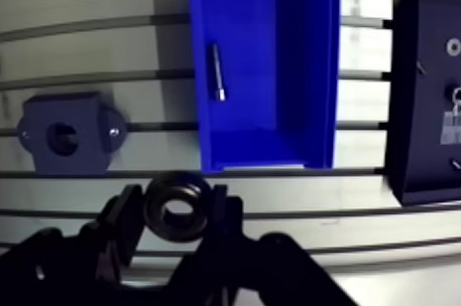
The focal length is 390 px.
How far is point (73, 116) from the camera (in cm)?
32.2
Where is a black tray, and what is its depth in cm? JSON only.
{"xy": [432, 146], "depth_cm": 36.7}
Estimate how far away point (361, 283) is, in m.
0.436
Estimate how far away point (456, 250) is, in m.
0.438
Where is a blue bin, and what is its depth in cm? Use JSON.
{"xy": [265, 9], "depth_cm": 31.3}
